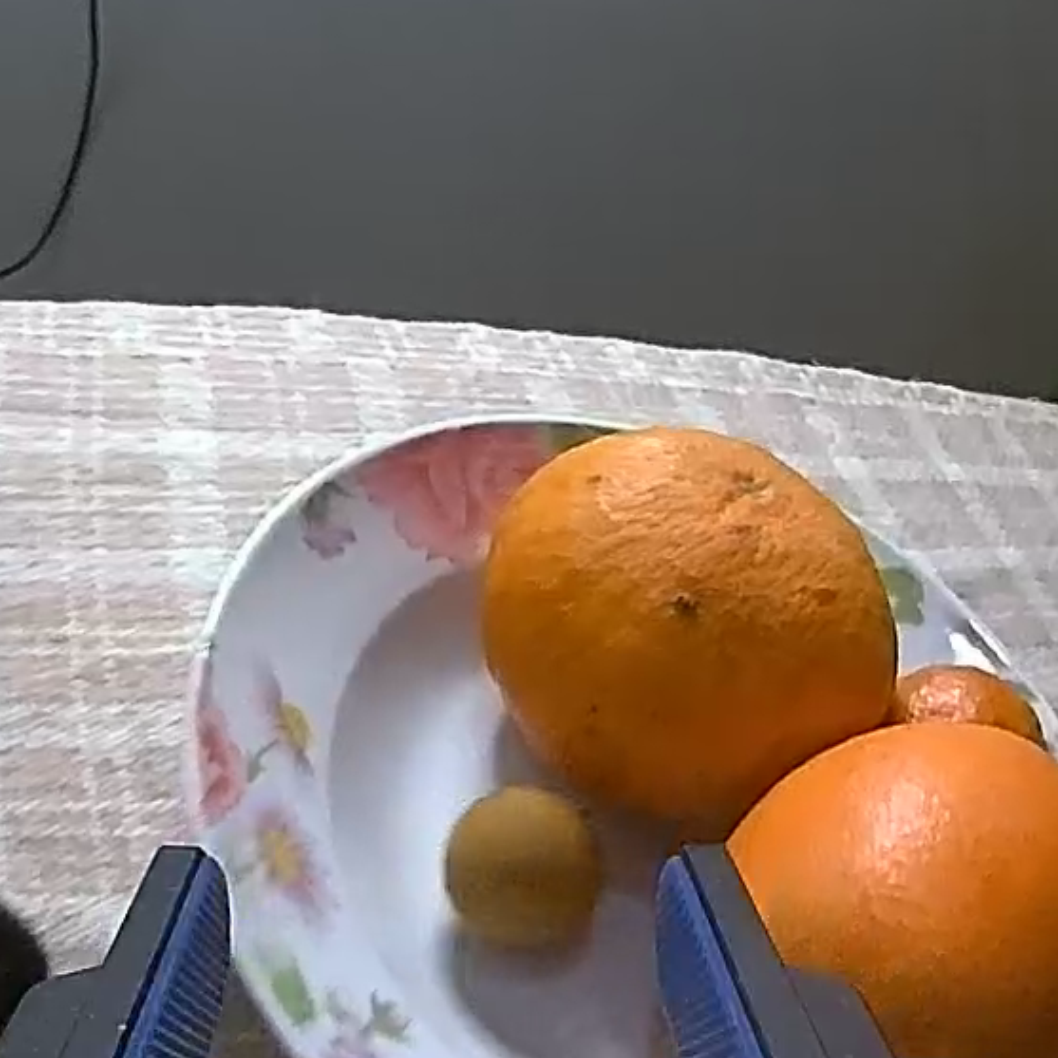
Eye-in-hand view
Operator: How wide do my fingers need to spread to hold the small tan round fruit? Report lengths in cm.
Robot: 2.6cm
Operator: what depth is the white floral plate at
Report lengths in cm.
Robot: 18.3cm
